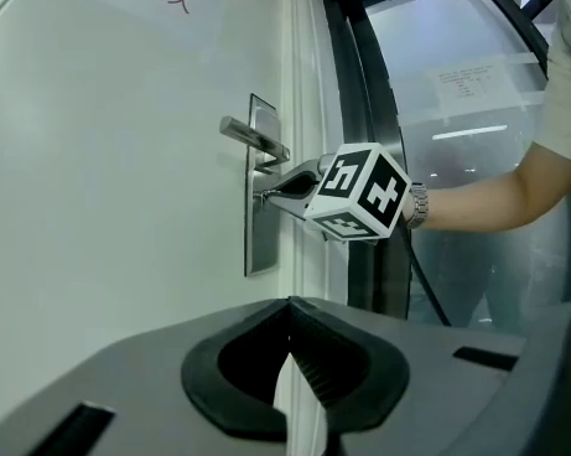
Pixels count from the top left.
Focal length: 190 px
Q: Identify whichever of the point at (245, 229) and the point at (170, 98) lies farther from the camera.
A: point at (245, 229)
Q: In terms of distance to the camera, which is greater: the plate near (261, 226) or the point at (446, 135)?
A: point at (446, 135)
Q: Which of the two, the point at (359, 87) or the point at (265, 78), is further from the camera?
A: point at (359, 87)
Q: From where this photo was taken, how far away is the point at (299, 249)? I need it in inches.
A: 14.4
